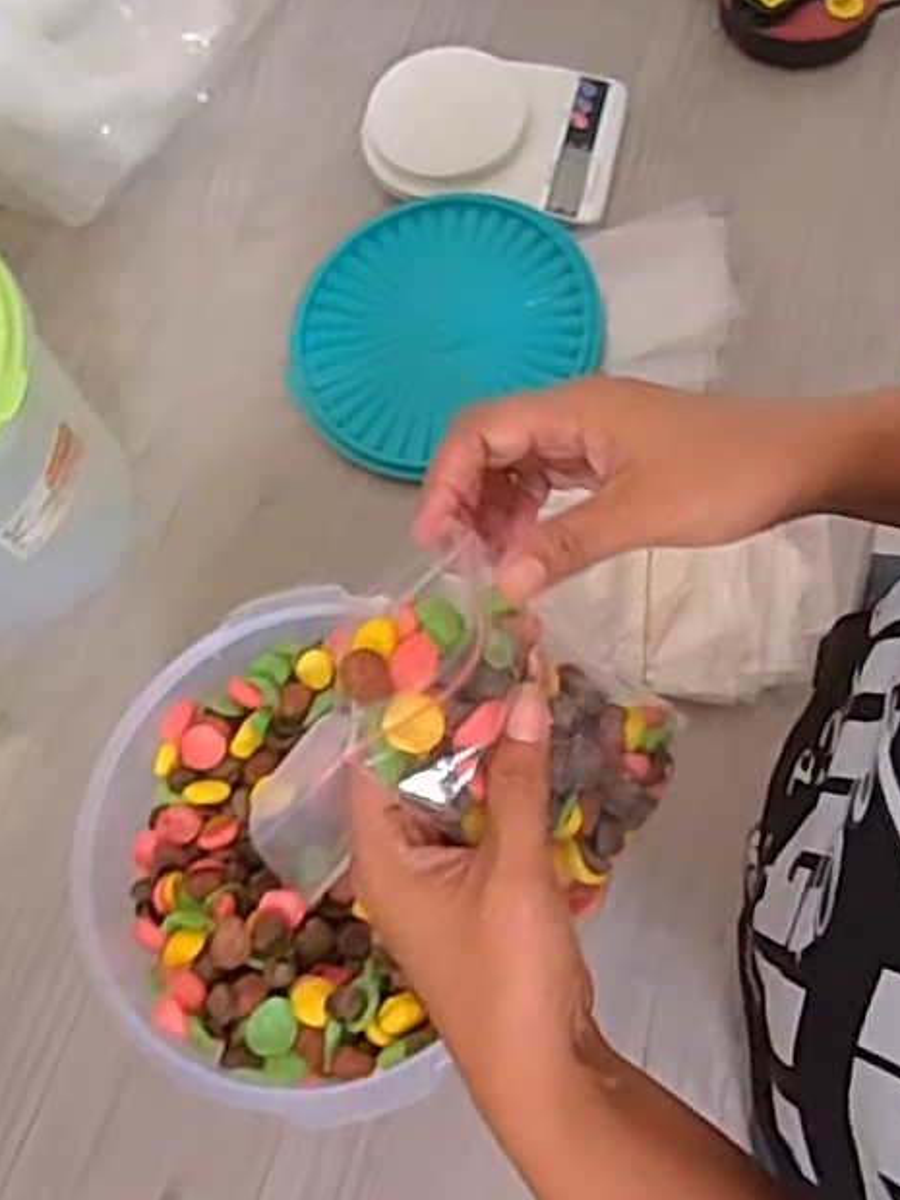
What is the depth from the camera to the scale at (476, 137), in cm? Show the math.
Edges: (364, 108), (618, 159)
Physical size across the view: about 18.6 cm
Apparent size = sqrt((618 - 364)^2 + (159 - 108)^2) = 259 px
Focal length: about 1130 px
Distance = focal length * physical size / apparent size = 1130 * 18.6 / 259 = 81.2 cm
